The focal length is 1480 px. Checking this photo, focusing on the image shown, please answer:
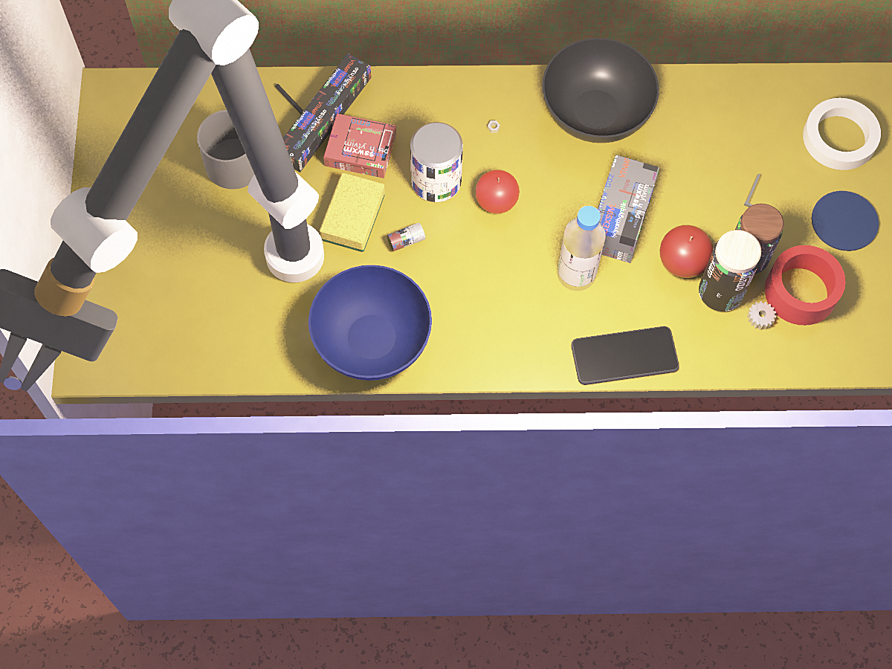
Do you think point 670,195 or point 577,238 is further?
point 670,195

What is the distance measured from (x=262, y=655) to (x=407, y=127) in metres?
1.005

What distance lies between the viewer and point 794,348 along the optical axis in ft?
6.803

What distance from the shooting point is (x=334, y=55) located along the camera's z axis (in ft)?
9.331

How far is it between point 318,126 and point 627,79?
469 millimetres

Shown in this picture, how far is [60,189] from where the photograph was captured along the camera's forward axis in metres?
2.098

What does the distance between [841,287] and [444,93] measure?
65.3cm

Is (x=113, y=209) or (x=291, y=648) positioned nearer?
(x=113, y=209)

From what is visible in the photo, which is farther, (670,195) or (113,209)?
(670,195)

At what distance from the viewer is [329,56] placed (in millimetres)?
2846

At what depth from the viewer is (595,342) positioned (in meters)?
2.065

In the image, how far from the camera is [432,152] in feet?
6.776

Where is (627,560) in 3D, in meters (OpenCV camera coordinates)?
(0.283, 0.351, 2.297)

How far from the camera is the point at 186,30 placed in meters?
1.522

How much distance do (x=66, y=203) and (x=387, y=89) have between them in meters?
0.761

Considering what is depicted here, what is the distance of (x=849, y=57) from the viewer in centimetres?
287.9

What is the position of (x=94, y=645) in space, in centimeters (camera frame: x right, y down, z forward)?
(-62.4, 55.2, 261.8)
